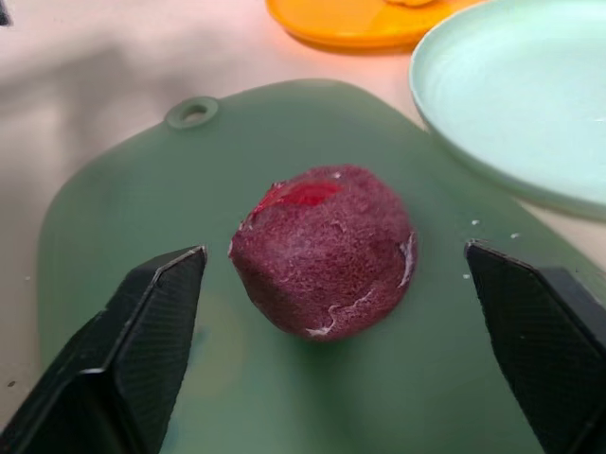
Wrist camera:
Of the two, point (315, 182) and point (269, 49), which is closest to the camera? point (315, 182)
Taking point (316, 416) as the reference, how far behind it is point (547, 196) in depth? 0.032 meters
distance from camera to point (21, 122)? 0.283 meters
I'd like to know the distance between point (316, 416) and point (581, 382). 0.089 meters
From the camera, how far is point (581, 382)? 0.061 meters
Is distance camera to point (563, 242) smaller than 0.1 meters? no
